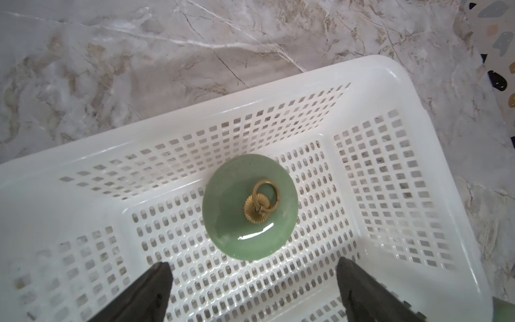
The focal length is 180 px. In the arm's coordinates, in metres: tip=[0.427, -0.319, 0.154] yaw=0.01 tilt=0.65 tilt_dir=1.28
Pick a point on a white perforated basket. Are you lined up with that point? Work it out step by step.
White perforated basket: pixel (100, 200)
Spot straight below the gripper: (244, 249)
Offset right in the picture ≈ -0.126 m
Offset up in the picture ≈ 0.032 m
Picture right, in the arm's axes = (cos(yaw), sin(yaw)) = (cos(0.01), sin(0.01)) = (1.000, 0.010)
Picture up, in the arm's axes = (-sin(yaw), cos(yaw)) = (-0.010, 1.000)
Move = offset right · picture right + offset up · picture up = -0.126 · (1.000, 0.010) + 0.032 · (-0.010, 1.000) = (-0.126, 0.031) m
Goal = tip + move = (0.427, -0.319) + (-0.126, 0.031) = (0.301, -0.288) m
Length of the move = √((-0.126)² + 0.031²) = 0.130 m
Lined up (within 0.02 m)? 0.130 ≥ 0.02, so no
